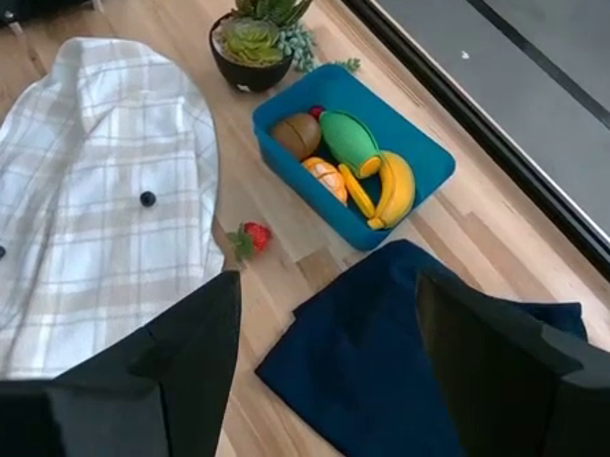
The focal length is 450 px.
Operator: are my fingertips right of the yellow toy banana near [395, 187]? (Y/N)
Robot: N
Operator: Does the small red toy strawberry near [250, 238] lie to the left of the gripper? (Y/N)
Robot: Y
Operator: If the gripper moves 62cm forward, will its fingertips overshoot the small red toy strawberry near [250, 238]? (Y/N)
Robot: Y
